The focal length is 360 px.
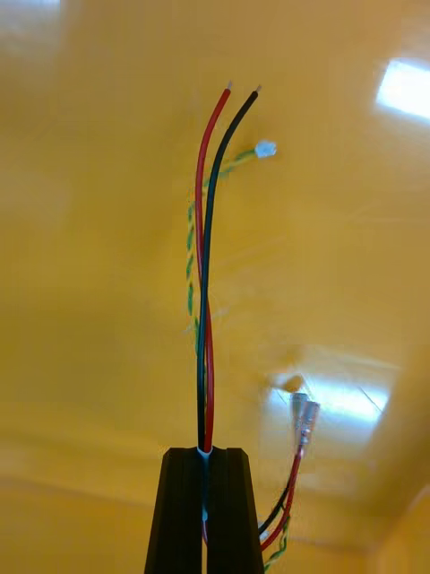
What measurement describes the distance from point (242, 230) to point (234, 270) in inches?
0.67

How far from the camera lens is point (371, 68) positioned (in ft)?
0.364

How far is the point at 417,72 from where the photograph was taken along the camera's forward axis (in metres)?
0.111

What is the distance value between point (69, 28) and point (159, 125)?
0.039 metres

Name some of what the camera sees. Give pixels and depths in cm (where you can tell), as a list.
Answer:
- red-and-black cable (203, 269)
- crimped terminals (304, 414): 17.4 cm

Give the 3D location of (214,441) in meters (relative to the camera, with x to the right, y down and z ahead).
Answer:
(0.004, 0.081, 0.184)

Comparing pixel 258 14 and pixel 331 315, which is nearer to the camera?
pixel 258 14

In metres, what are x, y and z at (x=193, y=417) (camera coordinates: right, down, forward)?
(-0.007, 0.066, 0.178)

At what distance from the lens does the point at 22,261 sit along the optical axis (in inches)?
5.69

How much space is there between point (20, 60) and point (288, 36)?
86 millimetres

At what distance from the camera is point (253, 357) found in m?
0.160

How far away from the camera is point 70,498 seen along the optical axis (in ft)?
0.661

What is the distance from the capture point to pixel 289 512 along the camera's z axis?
0.673ft

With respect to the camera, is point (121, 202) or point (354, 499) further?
point (354, 499)

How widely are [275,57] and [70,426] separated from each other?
0.188 m

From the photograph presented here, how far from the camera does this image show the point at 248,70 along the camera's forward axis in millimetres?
112

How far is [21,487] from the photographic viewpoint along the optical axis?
0.199 meters

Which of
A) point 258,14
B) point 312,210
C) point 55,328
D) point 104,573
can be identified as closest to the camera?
point 258,14
